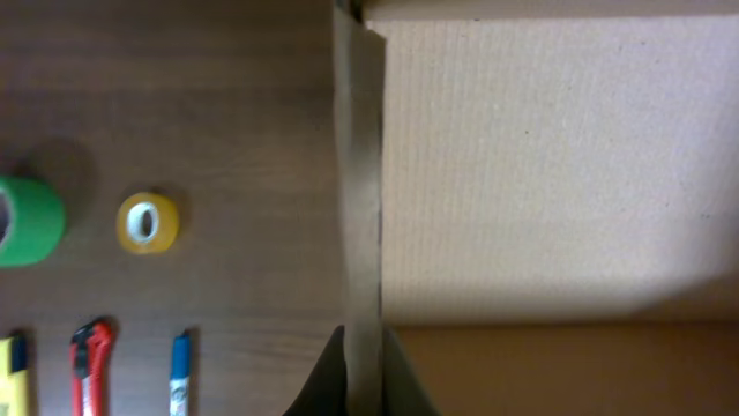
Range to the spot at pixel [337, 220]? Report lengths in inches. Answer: 14.5 inches.
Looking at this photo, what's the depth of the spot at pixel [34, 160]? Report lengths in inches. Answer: 15.3 inches.
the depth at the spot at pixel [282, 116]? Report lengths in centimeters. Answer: 37.9 centimeters.
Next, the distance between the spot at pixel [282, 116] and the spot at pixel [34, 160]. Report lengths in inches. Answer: 10.5 inches.
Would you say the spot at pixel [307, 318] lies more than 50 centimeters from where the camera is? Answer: Nope.
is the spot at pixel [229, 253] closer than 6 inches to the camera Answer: Nope.
